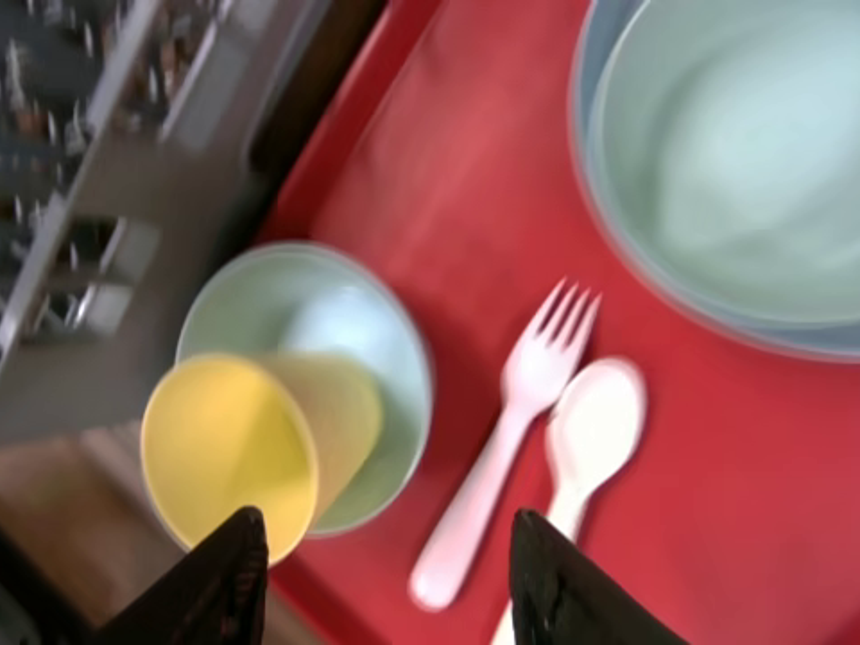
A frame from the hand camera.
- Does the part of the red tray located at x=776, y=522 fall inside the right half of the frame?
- Yes.
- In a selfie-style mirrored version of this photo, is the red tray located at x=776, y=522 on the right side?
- No.
